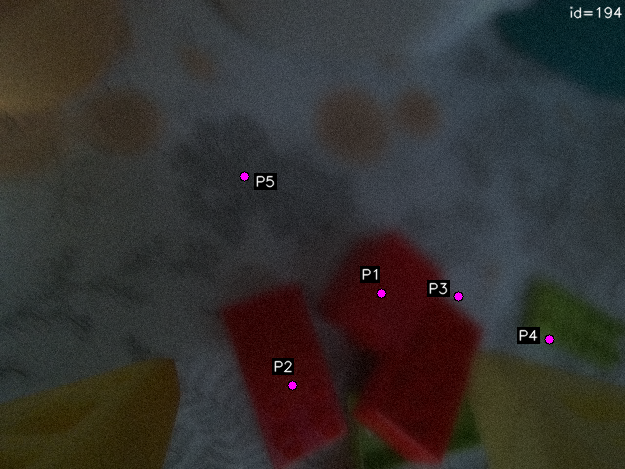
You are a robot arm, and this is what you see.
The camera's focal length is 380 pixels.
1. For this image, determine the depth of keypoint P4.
8.1 inches
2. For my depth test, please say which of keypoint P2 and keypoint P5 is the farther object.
keypoint P5
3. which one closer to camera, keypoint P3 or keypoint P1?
keypoint P1
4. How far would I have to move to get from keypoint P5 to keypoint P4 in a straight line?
7.2 inches
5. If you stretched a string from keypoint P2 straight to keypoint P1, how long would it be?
1.9 inches
